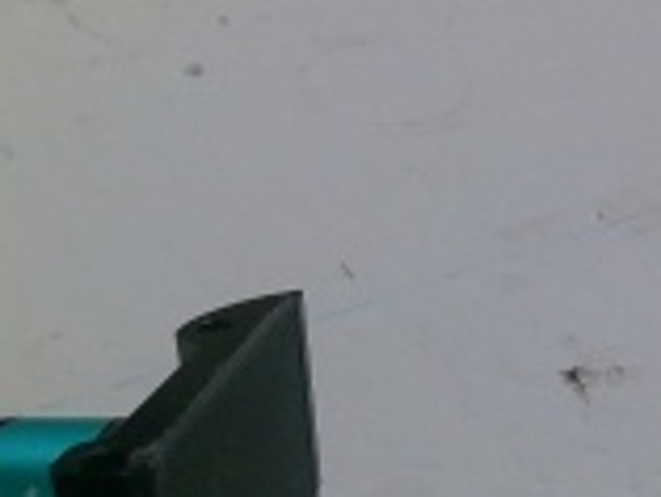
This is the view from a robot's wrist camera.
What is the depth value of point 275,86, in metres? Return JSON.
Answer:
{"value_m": 0.276}
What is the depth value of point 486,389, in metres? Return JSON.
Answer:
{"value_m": 0.179}
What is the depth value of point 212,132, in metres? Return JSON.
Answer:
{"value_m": 0.257}
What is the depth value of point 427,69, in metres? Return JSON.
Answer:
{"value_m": 0.283}
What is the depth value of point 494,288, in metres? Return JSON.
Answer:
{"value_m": 0.203}
